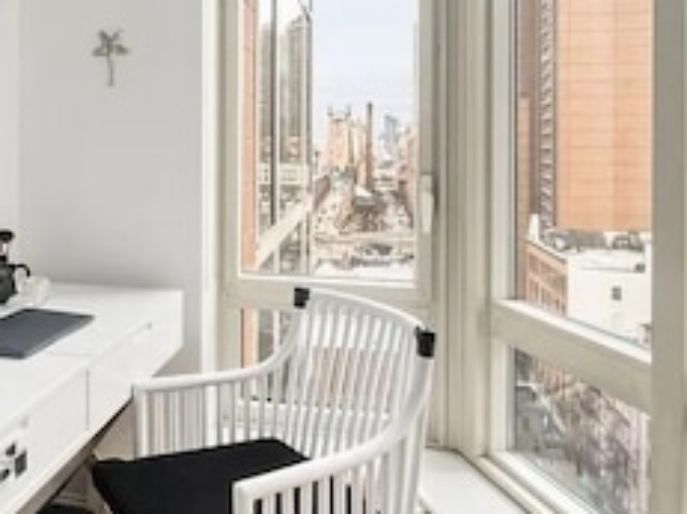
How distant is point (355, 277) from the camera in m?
2.63

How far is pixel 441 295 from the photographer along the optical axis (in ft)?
8.37

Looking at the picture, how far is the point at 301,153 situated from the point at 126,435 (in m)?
1.14

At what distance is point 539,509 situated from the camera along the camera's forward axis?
88.0 inches

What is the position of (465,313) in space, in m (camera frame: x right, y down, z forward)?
(0.36, 0.16, 2.52)

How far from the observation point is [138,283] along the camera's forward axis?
240 cm

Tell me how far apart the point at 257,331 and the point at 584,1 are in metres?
1.51

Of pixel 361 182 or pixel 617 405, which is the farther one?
pixel 361 182

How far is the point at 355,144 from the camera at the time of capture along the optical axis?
2583mm

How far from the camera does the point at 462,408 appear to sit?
2574 mm

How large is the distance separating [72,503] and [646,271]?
1.78 meters

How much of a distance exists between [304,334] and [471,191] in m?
0.76

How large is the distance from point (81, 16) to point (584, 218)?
5.43 feet

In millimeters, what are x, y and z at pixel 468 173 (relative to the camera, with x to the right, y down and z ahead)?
(372, -283, 2423)

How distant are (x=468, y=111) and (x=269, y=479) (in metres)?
1.44

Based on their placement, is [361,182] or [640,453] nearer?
[640,453]

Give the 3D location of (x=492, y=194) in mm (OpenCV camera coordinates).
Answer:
(439, -215, 2409)

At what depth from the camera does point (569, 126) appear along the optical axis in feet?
6.91

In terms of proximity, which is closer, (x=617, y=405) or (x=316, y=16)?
(x=617, y=405)

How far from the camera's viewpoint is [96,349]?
1.69m

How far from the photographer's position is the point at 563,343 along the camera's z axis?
2.13 metres
